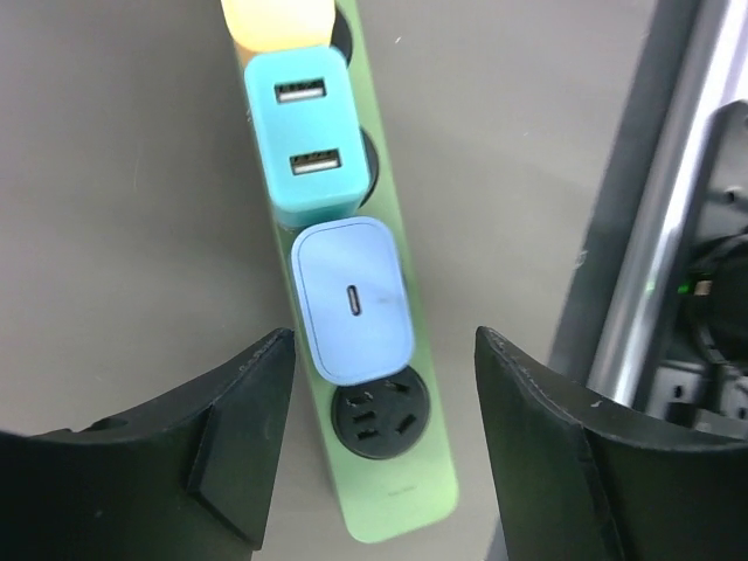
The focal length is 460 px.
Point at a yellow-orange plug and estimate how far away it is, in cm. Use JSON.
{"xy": [281, 18], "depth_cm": 11.3}
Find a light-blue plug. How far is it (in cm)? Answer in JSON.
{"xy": [350, 298], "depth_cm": 11.9}
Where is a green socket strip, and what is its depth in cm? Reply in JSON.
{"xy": [395, 498], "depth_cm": 17.1}
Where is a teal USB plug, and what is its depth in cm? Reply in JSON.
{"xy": [306, 140], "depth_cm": 11.3}
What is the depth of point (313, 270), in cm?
11.6
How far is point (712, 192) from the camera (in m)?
0.225
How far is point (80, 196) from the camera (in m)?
0.170
